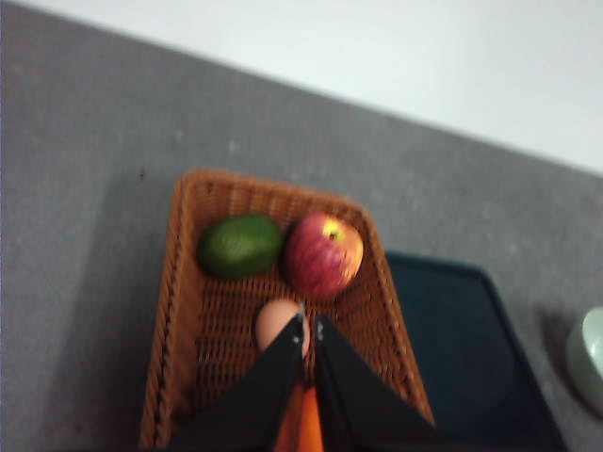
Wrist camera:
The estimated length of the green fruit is eight centimetres.
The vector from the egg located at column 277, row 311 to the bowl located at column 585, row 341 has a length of thirty-seven centimetres.
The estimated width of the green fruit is five centimetres.
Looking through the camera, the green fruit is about thirty-six centimetres away.
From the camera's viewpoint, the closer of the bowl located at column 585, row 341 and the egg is the egg.
